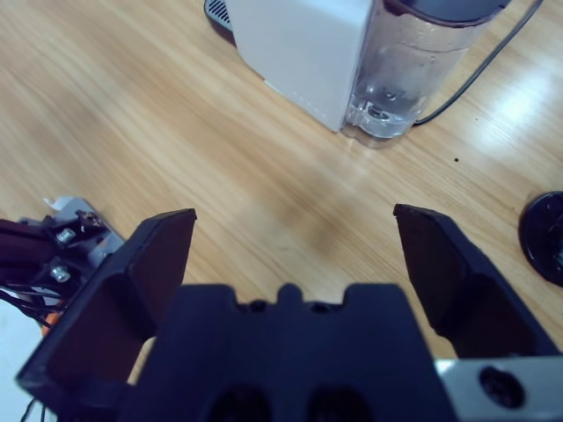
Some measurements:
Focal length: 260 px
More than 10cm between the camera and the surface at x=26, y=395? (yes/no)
yes
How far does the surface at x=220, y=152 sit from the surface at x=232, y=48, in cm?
15.8
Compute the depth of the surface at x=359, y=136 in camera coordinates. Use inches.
12.4
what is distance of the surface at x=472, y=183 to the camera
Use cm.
30.6
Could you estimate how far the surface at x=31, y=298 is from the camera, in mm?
265
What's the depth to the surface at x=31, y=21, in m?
0.397
